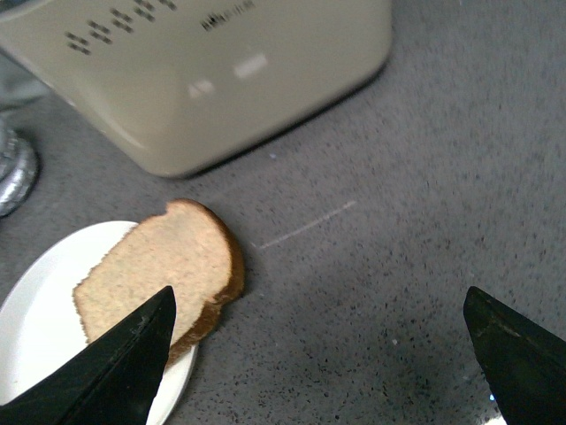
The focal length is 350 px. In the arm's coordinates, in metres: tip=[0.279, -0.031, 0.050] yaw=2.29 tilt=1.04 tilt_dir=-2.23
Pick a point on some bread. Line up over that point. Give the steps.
Bread: at (181, 248)
Where the gripper would land: (363, 354)
Gap right in the picture ≈ -0.117 m
Gap up in the picture ≈ 0.069 m
Picture right, in the arm's axes = (cos(yaw), sin(yaw)) = (cos(2.29), sin(2.29)) = (-0.659, 0.752)
Picture up, in the arm's axes = (-sin(yaw), cos(yaw)) = (-0.752, -0.659)
Move = gap right × picture right + gap up × picture up = -0.117 × (-0.659, 0.752) + 0.069 × (-0.752, -0.659) = (0.025, -0.133) m
Target = tip + move = (0.279, -0.031) + (0.025, -0.133) = (0.304, -0.164) m
Length of the move = √(0.025² + (-0.133)²) = 0.135 m
Lined up before moving (within 0.02 m)? 0.135 ≥ 0.02, so no
